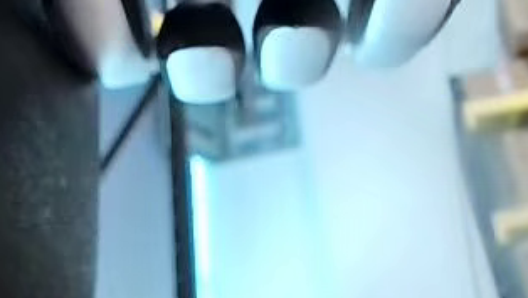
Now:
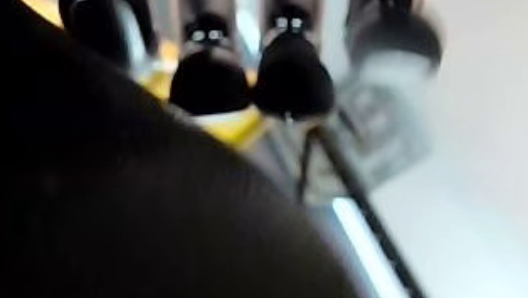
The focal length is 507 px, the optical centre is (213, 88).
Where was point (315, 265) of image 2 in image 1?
on the gripper
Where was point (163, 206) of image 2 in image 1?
on the gripper
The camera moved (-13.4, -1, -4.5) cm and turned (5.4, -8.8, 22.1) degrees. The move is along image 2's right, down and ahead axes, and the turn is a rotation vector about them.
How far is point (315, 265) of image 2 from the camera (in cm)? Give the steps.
Same point in image 1: it moves with the camera, so can't triangulate
Estimated depth ≈ 6.5 cm
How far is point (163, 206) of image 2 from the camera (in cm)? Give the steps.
Same point in image 1: it moves with the camera, so can't triangulate
Estimated depth ≈ 5.6 cm
